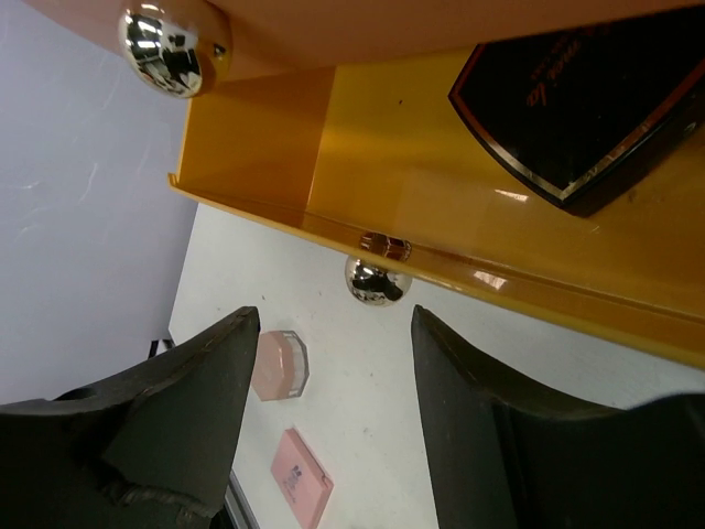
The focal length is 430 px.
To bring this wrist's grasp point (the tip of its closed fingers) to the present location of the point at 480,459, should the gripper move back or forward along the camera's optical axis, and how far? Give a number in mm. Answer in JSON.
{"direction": "back", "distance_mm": 76}

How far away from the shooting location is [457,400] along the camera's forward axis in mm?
89

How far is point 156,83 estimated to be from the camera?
0.092 metres

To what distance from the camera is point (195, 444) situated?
9.2 centimetres

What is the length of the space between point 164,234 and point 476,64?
2.053 feet

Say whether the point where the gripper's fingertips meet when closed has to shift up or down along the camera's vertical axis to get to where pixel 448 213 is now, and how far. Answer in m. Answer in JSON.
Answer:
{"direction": "up", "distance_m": 0.039}

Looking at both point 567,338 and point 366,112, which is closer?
point 366,112

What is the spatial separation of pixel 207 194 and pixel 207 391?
0.127 m

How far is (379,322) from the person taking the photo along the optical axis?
33.6 centimetres

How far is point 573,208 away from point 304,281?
31.2 centimetres

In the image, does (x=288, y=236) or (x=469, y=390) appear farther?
(x=288, y=236)

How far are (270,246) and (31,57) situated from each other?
1.165 ft

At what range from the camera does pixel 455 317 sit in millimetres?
282

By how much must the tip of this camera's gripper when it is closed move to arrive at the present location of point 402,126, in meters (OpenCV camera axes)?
(0.027, -0.078, 0.034)

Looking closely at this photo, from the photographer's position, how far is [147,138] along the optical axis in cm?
59.6

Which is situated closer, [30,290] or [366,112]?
[366,112]

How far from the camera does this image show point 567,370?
0.740 ft

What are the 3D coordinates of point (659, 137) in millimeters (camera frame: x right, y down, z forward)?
(79, -35, 111)

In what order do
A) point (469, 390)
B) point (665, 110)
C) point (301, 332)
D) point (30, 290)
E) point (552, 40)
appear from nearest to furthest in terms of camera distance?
point (469, 390)
point (665, 110)
point (552, 40)
point (301, 332)
point (30, 290)

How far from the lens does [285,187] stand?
225mm

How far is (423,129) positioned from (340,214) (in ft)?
0.198

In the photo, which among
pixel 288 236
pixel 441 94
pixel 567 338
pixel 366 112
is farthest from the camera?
pixel 288 236

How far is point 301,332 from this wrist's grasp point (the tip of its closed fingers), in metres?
0.274

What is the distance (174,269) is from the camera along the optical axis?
27.91 inches

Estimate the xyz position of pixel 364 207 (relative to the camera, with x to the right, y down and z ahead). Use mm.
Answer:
(5, -30, 203)

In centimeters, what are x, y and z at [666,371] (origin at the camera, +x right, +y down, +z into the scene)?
(14.2, 4.6, 19.2)

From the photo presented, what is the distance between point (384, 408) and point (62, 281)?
54.5 centimetres
